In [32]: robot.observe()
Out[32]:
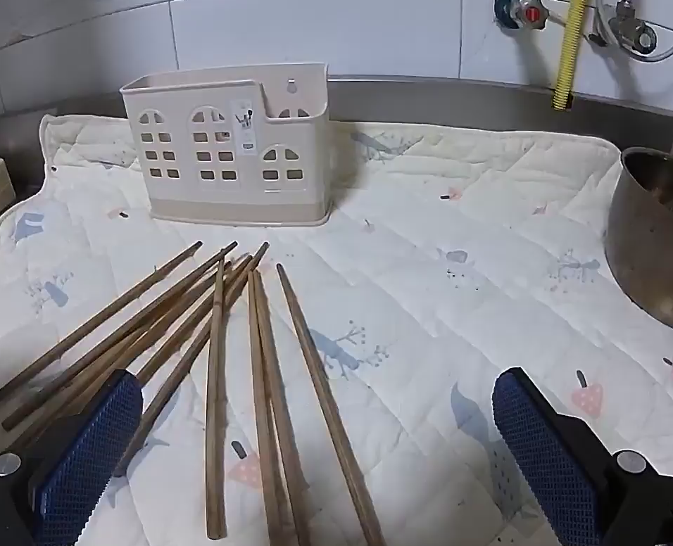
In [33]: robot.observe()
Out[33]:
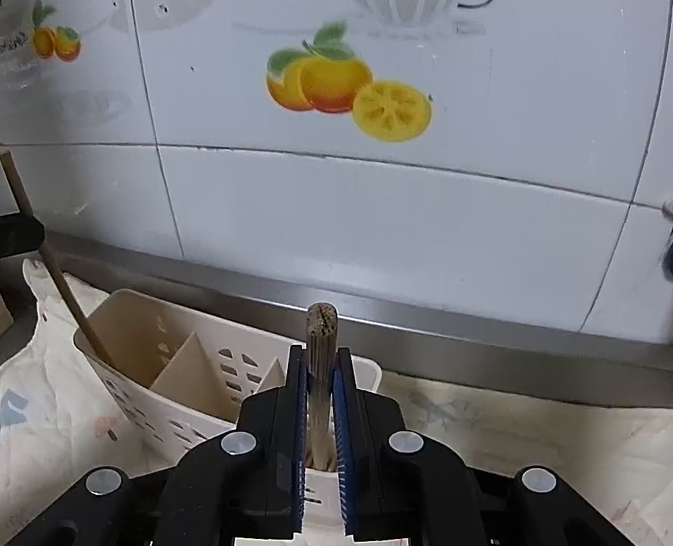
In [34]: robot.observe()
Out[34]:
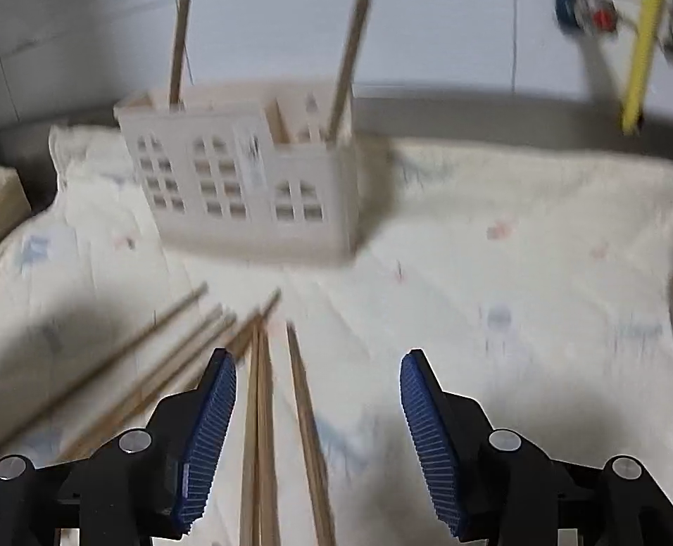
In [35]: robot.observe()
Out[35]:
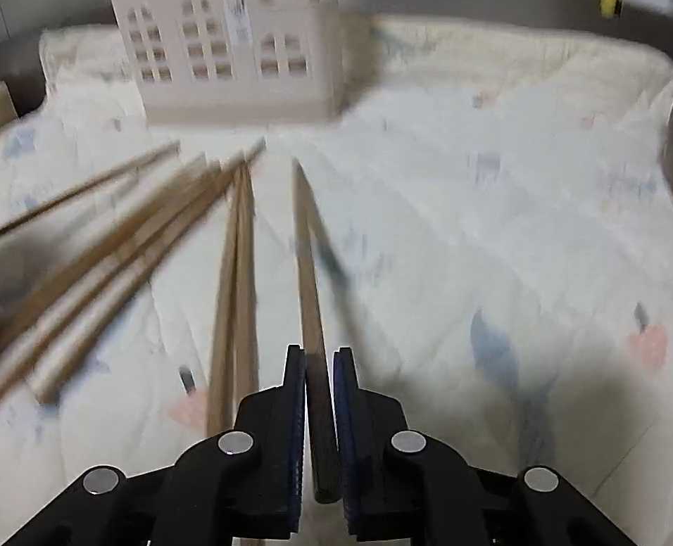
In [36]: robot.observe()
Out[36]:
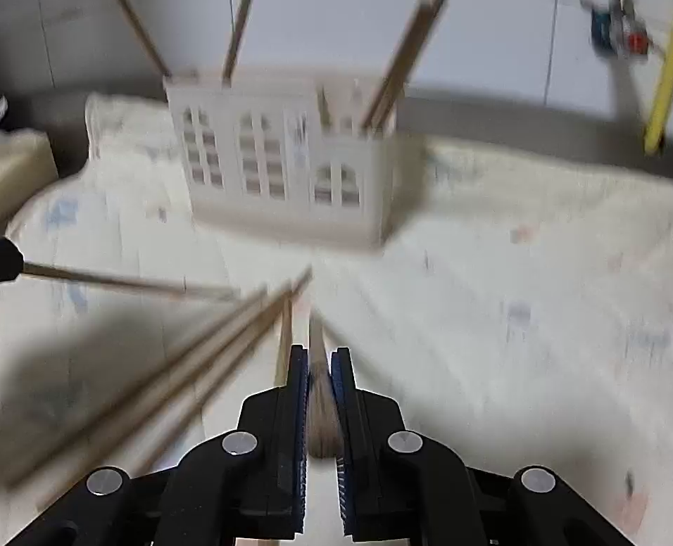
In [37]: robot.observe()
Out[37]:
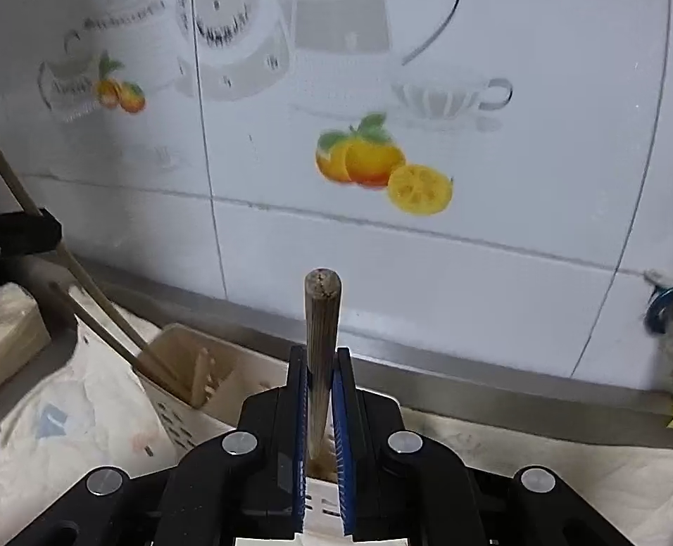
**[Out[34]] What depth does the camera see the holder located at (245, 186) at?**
31.8 cm

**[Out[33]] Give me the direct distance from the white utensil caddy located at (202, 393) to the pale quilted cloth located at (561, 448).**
28.5 cm

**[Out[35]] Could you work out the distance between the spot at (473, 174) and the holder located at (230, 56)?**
20.4 cm

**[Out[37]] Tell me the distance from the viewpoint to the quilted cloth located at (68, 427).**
38.5 cm

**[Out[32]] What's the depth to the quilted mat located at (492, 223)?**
40.5 cm

